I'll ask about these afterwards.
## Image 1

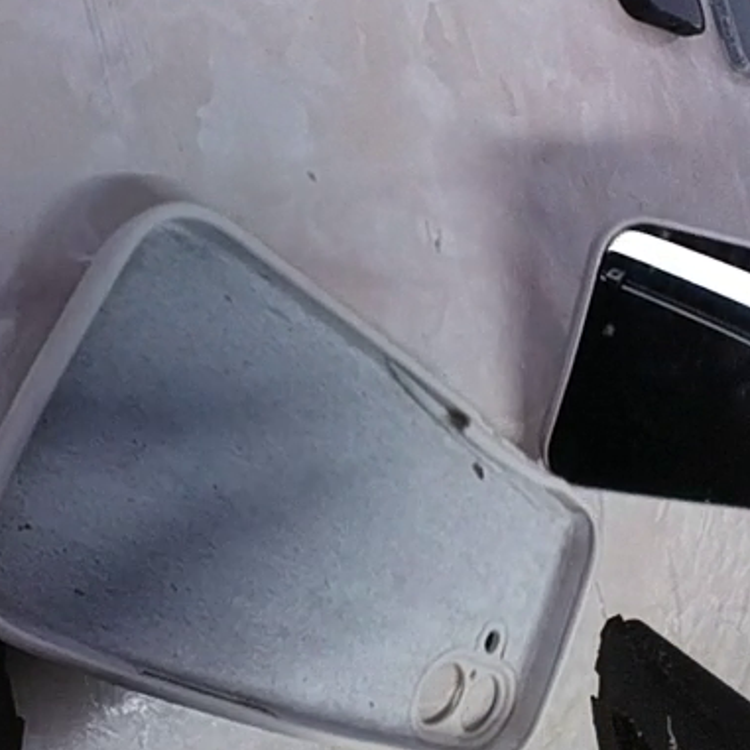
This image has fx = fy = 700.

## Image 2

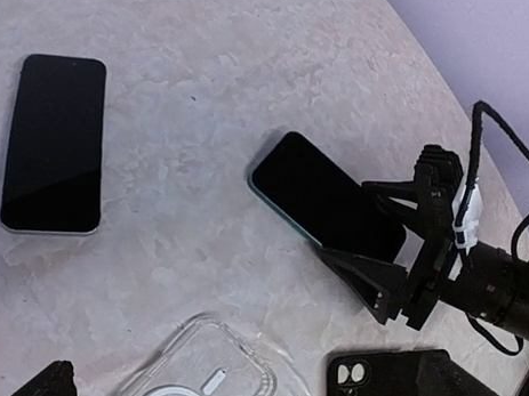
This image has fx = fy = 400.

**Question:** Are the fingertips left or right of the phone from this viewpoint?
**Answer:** Right

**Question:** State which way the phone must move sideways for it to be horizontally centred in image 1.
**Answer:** Left

